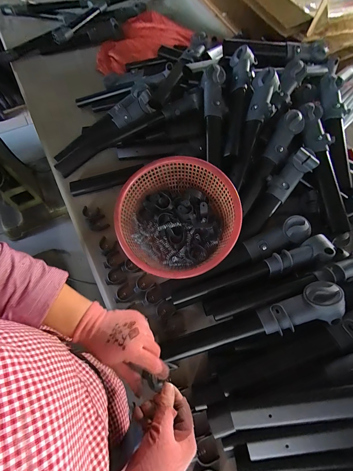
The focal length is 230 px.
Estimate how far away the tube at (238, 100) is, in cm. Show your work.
Edges: (243, 44), (236, 156)
Real size ≈ 34.7 cm
Size in pixels = sqrt((243 - 236)^2 + (156 - 44)^2) = 112 px
Depth = focal length * real size / size in pixels = 230 * 34.7 / 112 = 71.3 cm
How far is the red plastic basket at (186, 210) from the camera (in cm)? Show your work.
Edges: (114, 217), (242, 217)
Real size ≈ 32.4 cm
Size in pixels = 242 - 114 = 128 px
Depth = focal length * real size / size in pixels = 230 * 32.4 / 128 = 58.2 cm
